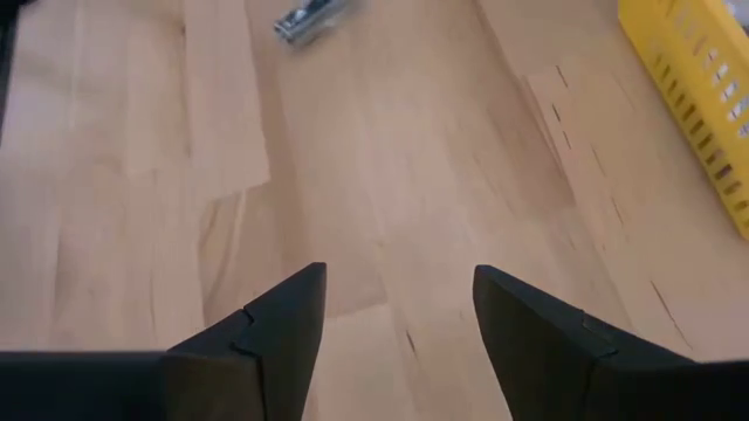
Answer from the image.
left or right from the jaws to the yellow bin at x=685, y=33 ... right
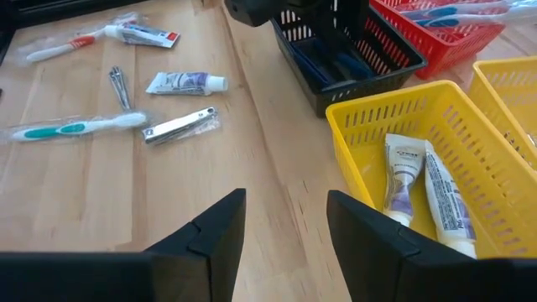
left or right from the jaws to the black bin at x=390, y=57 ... right
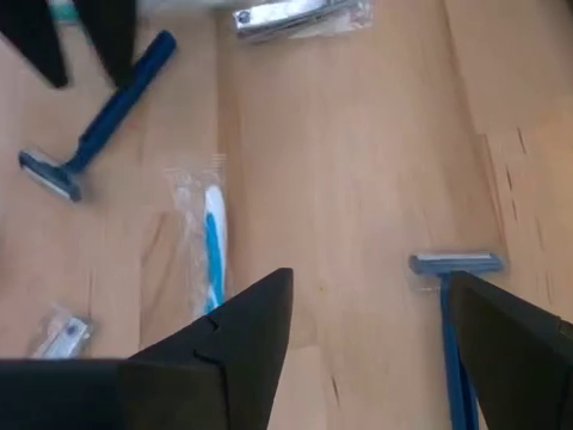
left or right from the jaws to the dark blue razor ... left
